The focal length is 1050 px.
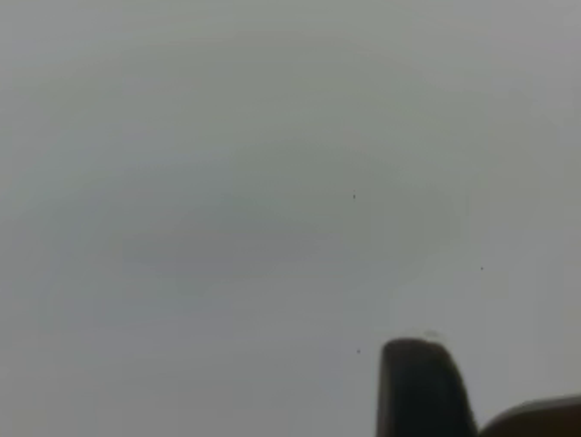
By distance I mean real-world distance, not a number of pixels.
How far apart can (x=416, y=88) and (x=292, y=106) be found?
63 mm

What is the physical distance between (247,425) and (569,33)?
0.844ft

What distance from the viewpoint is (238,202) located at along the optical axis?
19.94 inches

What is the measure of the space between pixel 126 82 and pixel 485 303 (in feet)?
0.68

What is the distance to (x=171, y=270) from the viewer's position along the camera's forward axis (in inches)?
19.40

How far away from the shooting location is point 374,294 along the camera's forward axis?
48.9 cm

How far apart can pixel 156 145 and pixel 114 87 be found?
41mm

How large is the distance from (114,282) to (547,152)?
217 mm

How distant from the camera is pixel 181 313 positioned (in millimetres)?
484

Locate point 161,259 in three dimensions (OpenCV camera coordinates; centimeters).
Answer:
(-6.1, 2.0, 49.5)

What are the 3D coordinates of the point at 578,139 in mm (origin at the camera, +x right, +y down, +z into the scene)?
(140, -39, 521)

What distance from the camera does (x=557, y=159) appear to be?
20.31 inches

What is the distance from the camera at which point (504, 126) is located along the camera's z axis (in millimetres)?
523

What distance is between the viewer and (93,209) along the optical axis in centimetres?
50.4

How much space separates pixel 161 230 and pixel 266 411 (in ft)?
0.33

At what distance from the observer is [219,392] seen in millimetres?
470

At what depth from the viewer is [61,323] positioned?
48.2 centimetres

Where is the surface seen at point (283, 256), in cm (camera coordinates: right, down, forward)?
(-0.3, 1.8, 49.6)
